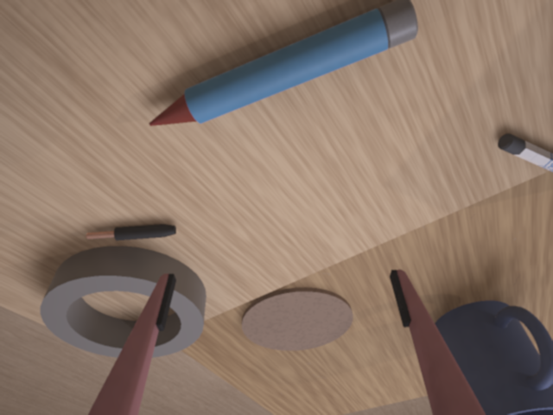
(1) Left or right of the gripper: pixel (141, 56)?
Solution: left
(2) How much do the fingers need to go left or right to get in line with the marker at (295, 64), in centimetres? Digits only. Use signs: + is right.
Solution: +0.6
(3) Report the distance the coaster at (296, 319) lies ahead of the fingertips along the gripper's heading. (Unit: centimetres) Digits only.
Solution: 7.4
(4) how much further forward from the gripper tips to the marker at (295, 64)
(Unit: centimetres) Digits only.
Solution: 5.9
